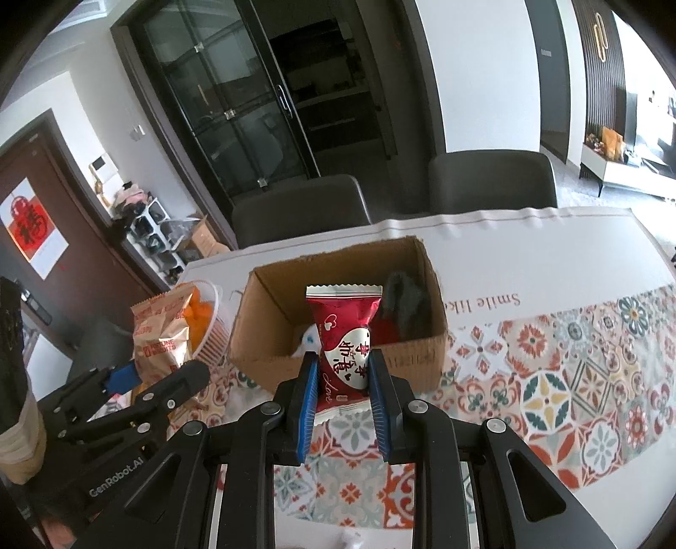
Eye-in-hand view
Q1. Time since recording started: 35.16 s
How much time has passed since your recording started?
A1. 35.16 s have passed since the recording started.

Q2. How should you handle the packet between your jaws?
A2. Grip gently to avoid crushing it.

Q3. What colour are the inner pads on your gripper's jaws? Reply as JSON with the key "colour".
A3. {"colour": "blue"}

Q4. From this vantage point, how far off is the point at [201, 326]? Give it in cm.
A4. 41 cm

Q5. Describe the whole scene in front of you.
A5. I'm looking over a table with a patterned tile-print cover, where a small packet is between my gripper's jaws in front of an open cardboard box. Another robotic gripper is at the left near a plastic basket, and two dark chairs stand on the far side of the table. Behind them are a glass sliding door, a brown door with a red decoration, and a shelf holding assorted items.

Q6. Quick one: depth of the desk at [528, 237]? Give it in cm.
A6. 44 cm

